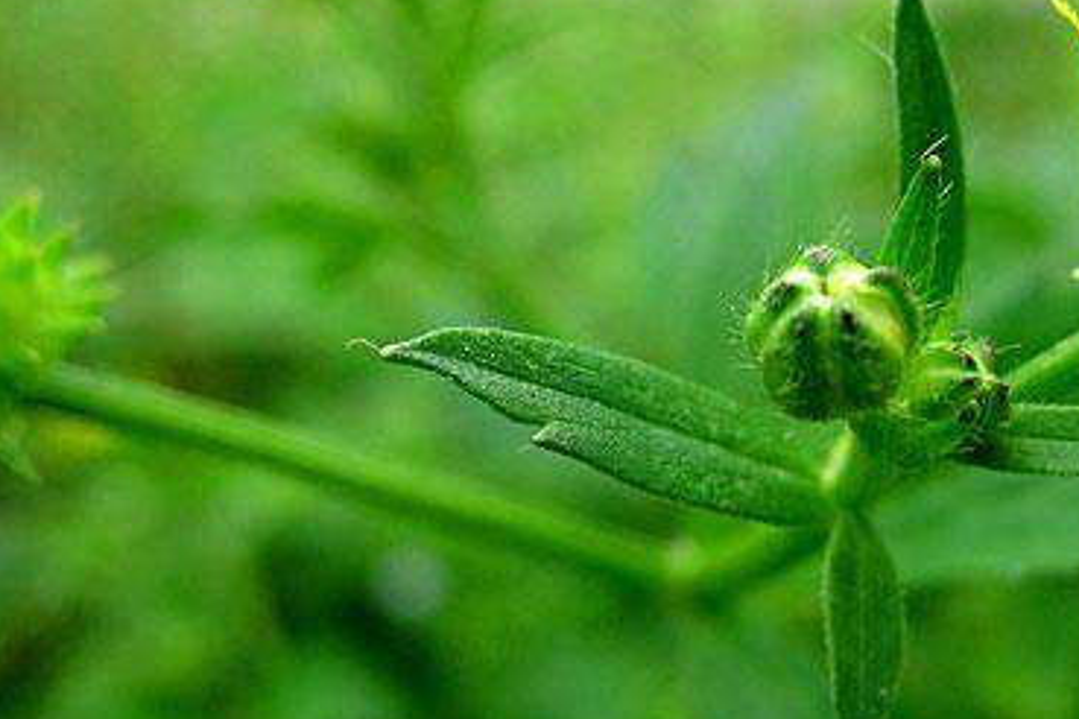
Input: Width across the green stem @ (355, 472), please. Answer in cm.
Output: 0.2 cm
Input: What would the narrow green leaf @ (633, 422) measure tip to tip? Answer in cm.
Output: 1.5 cm
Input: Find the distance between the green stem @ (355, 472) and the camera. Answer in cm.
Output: 10.2 cm
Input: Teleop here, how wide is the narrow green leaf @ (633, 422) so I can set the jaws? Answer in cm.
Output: 0.4 cm
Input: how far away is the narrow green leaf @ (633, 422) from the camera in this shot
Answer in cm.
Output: 8.3 cm
